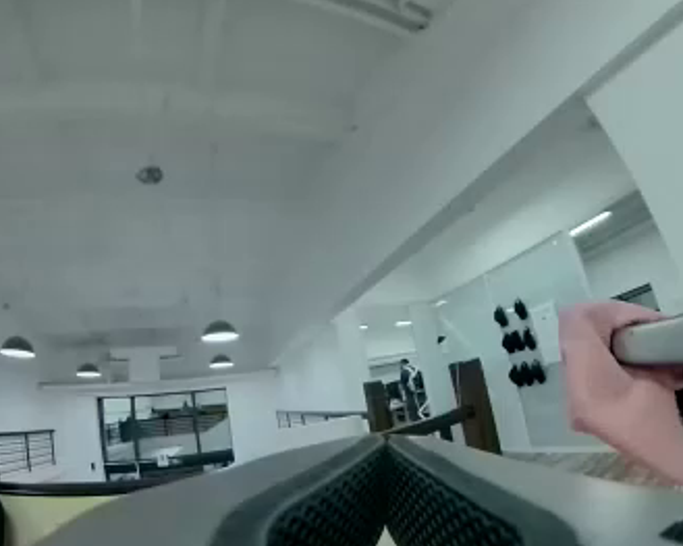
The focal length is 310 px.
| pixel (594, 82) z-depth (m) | 0.97 |
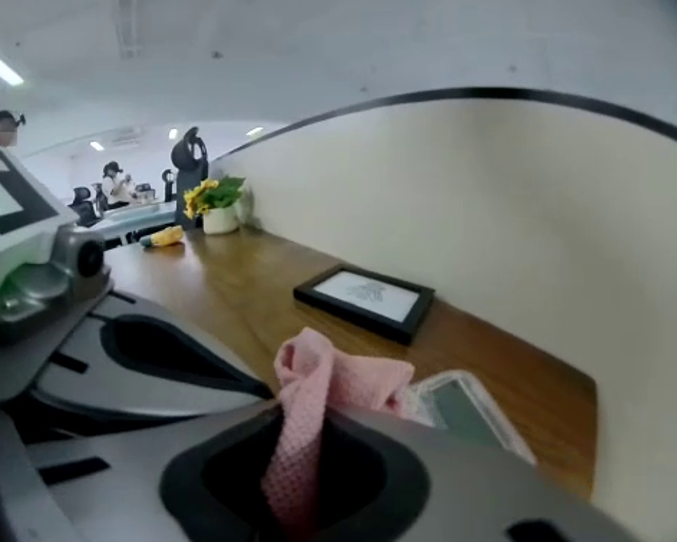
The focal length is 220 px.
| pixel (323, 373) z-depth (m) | 0.10 |
